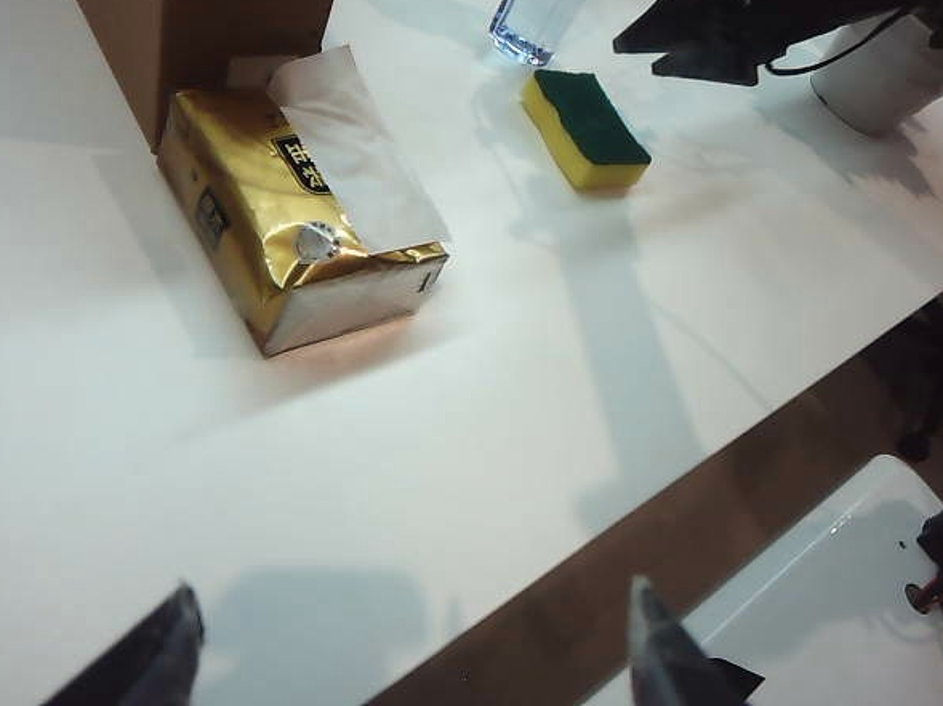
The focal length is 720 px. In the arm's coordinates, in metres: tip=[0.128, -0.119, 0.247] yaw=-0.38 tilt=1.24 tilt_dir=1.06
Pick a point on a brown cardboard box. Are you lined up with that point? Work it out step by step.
Brown cardboard box: pixel (173, 5)
Where the gripper would land if lowered vertically: below the picture
Gap right in the picture ≈ -0.108 m
Gap up in the picture ≈ 0.303 m
Picture right, in the arm's axes = (cos(yaw), sin(yaw)) = (cos(-0.38), sin(-0.38)) = (0.929, -0.371)
Picture up, in the arm's axes = (-sin(yaw), cos(yaw)) = (0.371, 0.929)
Move = gap right × picture right + gap up × picture up = -0.108 × (0.929, -0.371) + 0.303 × (0.371, 0.929) = (0.012, 0.322) m
Target = tip + move = (0.128, -0.119) + (0.012, 0.322) = (0.140, 0.203) m
Length of the move = √(0.012² + 0.322²) = 0.322 m
Lined up (within 0.02 m)? 0.322 ≥ 0.02, so no
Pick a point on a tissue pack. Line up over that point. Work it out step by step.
Tissue pack: pixel (301, 277)
Where the gripper would land if lowered vertically: below the picture
Gap right in the picture ≈ -0.020 m
Gap up in the picture ≈ 0.204 m
Picture right, in the arm's axes = (cos(yaw), sin(yaw)) = (cos(-0.38), sin(-0.38)) = (0.929, -0.371)
Picture up, in the arm's axes = (-sin(yaw), cos(yaw)) = (0.371, 0.929)
Move = gap right × picture right + gap up × picture up = -0.020 × (0.929, -0.371) + 0.204 × (0.371, 0.929) = (0.057, 0.197) m
Target = tip + move = (0.128, -0.119) + (0.057, 0.197) = (0.185, 0.078) m
Length of the move = √(0.057² + 0.197²) = 0.205 m
Lined up to begin with (within 0.02 m)? 0.205 ≥ 0.02, so no
